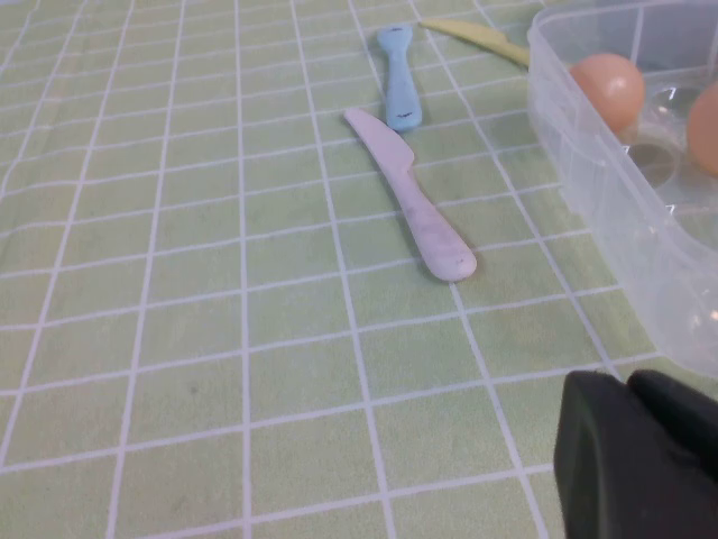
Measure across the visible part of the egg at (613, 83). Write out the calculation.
True size ≈ 4.1 cm
Edges: (593, 55), (637, 118)
Size in the image = √((637 - 593)² + (118 - 55)²) = 77 px
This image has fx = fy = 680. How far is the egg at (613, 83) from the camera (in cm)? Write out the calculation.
Depth = focal length × true size / size in the image = 680 × 4.1 / 77 = 36.2 cm
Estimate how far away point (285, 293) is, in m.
0.320
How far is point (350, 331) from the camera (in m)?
0.297
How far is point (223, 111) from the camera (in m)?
0.460
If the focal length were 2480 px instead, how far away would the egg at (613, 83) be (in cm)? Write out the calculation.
Depth = focal length × true size / size in the image = 2480 × 4.1 / 77 = 132.1 cm
